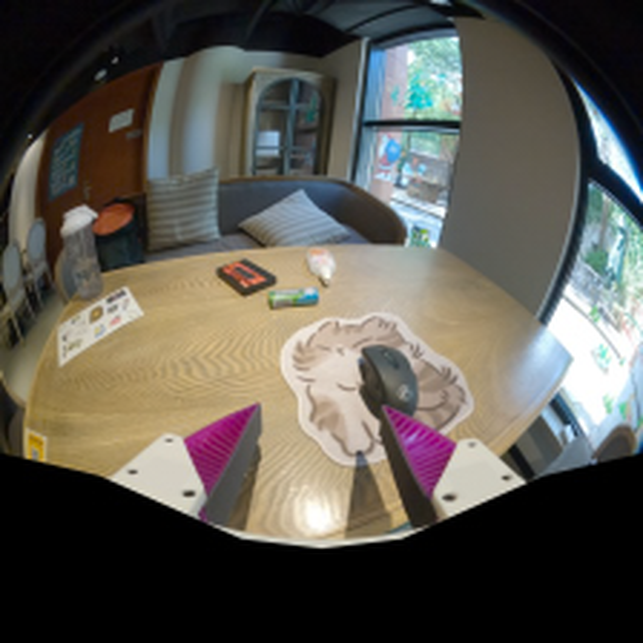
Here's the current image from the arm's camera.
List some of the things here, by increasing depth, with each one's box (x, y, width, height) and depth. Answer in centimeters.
black computer mouse: [359, 344, 60, 75]; 28.3 cm
animal-shaped mouse pad: [281, 313, 193, 152]; 34.2 cm
green battery: [267, 287, 52, 23]; 44.0 cm
black and red box: [215, 258, 61, 38]; 48.5 cm
white glue bottle: [307, 247, 29, 40]; 56.6 cm
striped pillow: [146, 169, 75, 84]; 111.4 cm
striped pillow: [238, 189, 112, 58]; 125.6 cm
gray sofa: [146, 178, 262, 83]; 140.6 cm

